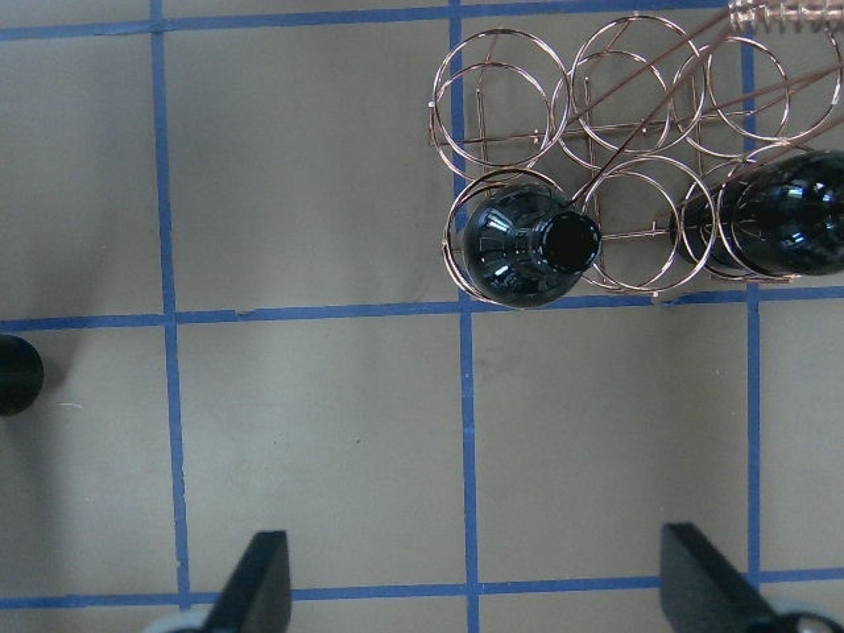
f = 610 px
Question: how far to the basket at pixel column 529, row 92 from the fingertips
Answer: 41.8 centimetres

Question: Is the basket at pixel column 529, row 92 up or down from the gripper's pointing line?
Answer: up

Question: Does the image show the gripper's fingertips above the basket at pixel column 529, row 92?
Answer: no

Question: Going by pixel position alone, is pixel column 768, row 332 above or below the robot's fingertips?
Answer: above

